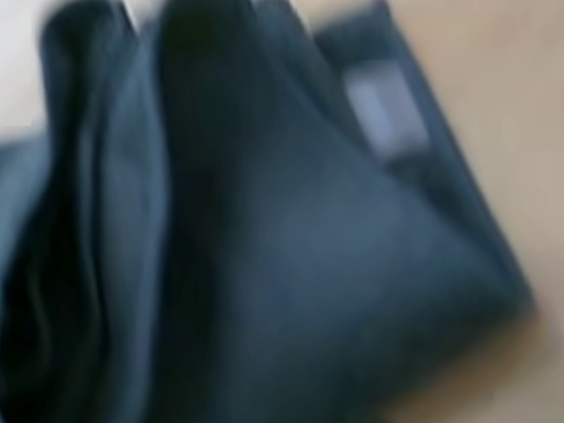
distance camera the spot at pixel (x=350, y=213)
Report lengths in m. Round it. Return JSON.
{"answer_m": 0.22}

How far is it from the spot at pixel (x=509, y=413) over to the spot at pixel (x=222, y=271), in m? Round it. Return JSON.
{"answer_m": 0.09}

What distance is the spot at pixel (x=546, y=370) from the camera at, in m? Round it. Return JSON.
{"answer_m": 0.22}

